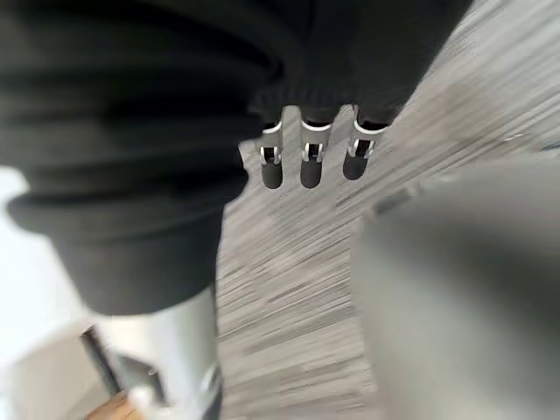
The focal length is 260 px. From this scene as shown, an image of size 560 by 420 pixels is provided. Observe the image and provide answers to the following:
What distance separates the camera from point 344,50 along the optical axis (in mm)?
68

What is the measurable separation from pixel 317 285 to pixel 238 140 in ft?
2.17

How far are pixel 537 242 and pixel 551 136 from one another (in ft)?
1.52

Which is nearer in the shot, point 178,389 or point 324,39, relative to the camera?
point 324,39

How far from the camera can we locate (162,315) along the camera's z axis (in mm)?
73

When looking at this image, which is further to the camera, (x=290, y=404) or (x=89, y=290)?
(x=290, y=404)

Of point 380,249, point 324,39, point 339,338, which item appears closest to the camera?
point 324,39

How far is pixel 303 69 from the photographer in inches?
2.83

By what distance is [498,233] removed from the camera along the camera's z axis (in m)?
0.16

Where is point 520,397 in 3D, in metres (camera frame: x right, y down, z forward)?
(0.119, 0.085, 0.124)

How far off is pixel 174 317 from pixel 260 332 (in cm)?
80.4

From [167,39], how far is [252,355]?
92.9 centimetres

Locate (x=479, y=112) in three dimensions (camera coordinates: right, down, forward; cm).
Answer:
(36.8, -19.4, 46.9)

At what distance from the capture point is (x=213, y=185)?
0.07 meters

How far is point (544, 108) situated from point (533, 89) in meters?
0.04

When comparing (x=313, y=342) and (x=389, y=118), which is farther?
(x=313, y=342)

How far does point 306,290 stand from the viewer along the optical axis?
27.73 inches

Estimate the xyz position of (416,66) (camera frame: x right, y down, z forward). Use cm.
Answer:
(4.2, -4.5, 7.7)

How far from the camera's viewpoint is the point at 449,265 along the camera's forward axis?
167 millimetres

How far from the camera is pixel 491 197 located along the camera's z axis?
17.7cm

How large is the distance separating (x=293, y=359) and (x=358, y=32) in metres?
0.85

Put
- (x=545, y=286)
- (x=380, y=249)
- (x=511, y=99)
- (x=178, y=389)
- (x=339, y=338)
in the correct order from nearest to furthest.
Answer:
(x=178, y=389) → (x=545, y=286) → (x=380, y=249) → (x=511, y=99) → (x=339, y=338)

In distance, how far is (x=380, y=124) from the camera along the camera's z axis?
6.04 inches
